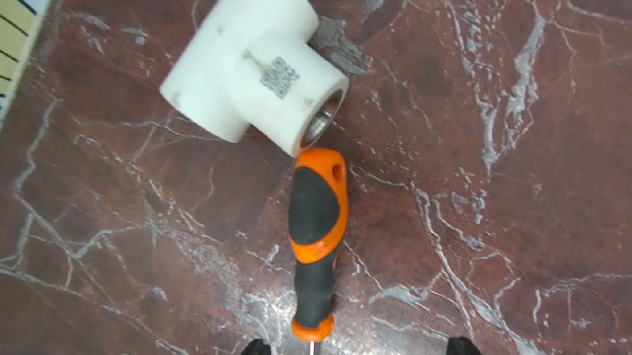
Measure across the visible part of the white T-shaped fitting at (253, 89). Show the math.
True span: about 6.0 cm
Opposite edges: (220, 137), (311, 7)
Span in the image = sqrt((311 - 220)^2 + (137 - 7)^2) = 159 px
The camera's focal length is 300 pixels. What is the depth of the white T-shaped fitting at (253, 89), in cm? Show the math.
Depth = focal length * true span / span in the image = 300 * 6.0 / 159 = 11.3 cm
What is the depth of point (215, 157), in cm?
15.0
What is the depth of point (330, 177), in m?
0.123
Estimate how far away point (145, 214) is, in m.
0.155
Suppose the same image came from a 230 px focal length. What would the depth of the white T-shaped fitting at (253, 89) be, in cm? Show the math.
Depth = focal length * true span / span in the image = 230 * 6.0 / 159 = 8.7 cm
